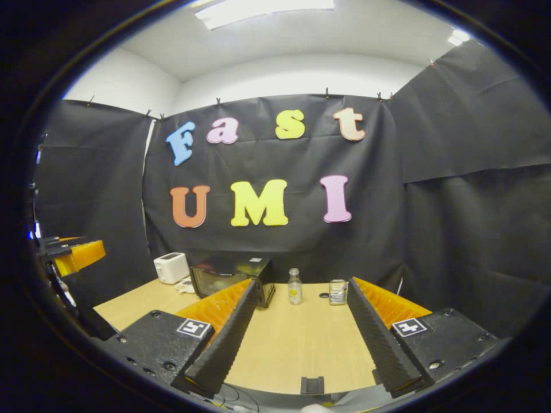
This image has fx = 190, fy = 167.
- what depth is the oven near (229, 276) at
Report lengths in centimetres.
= 68.5
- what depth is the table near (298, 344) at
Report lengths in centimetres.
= 41.0
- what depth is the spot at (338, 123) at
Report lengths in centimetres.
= 109.3
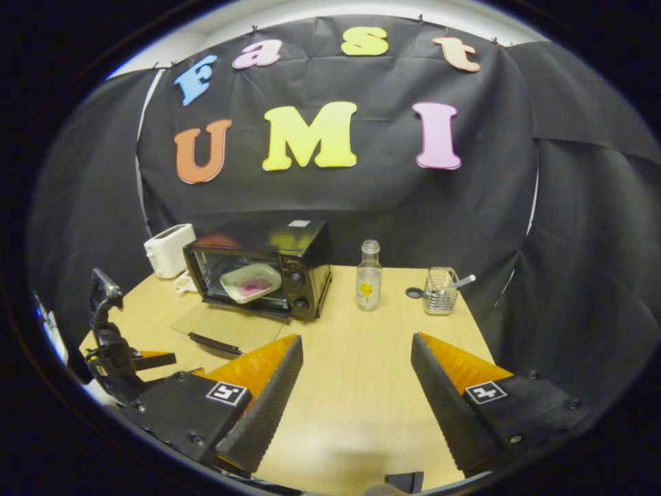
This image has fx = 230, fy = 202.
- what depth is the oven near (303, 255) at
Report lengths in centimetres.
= 42.5
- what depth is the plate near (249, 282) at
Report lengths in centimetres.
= 56.4
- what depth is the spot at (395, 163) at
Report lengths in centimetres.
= 69.1
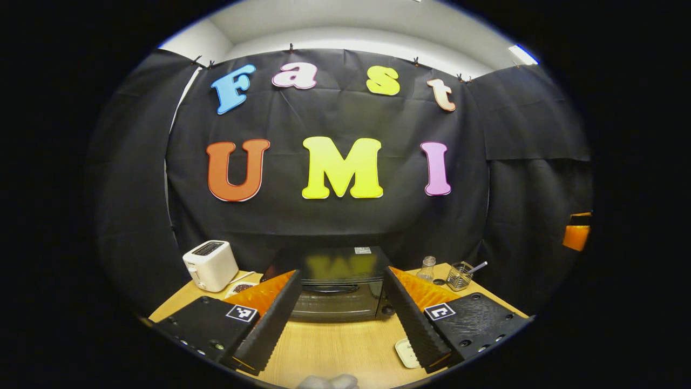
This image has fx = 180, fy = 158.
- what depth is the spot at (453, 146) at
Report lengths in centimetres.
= 71.4
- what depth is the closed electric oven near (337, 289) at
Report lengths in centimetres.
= 29.7
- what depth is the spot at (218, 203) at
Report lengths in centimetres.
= 58.3
